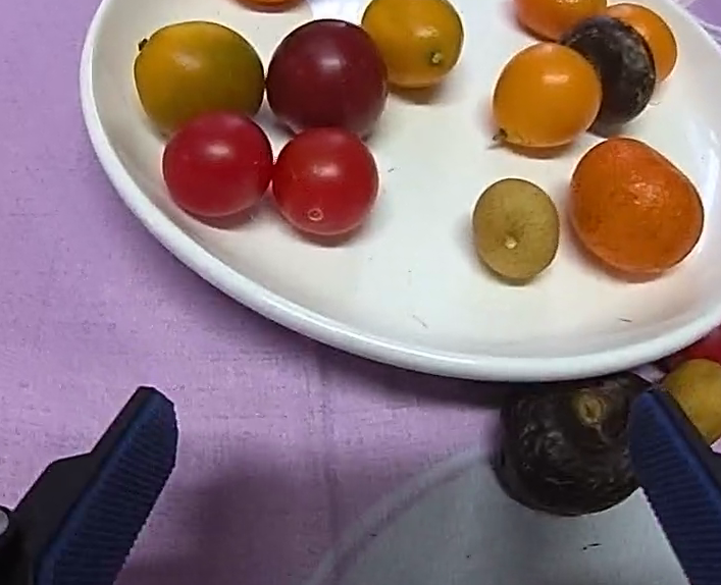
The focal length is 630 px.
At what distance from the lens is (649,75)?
201 millimetres

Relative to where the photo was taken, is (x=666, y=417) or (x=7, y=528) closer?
(x=7, y=528)

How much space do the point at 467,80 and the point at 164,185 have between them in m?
0.128

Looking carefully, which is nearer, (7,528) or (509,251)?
(7,528)

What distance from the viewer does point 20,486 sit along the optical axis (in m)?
0.139

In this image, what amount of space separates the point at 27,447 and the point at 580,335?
5.99 inches

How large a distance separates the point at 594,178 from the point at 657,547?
0.108m

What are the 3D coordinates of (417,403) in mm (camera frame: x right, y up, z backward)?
(15, -30, -167)

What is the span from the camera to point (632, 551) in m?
0.151

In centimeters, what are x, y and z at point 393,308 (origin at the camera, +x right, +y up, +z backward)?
(0.9, -0.4, -17.0)

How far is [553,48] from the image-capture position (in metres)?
0.195

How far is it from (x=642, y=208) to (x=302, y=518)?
4.89 inches

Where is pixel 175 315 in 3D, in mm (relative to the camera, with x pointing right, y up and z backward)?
(-51, -7, -170)

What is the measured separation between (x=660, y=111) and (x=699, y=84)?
24 mm

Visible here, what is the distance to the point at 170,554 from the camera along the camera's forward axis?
0.454 ft

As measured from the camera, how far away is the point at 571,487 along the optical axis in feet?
0.461

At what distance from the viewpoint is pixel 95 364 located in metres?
0.160

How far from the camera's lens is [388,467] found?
15.7 cm

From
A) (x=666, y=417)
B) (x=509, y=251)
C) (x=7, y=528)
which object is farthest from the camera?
(x=509, y=251)

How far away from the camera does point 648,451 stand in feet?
0.335

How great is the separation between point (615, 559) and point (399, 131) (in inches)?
6.03

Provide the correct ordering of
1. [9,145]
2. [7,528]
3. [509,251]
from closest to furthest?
[7,528] < [509,251] < [9,145]

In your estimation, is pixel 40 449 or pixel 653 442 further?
pixel 40 449
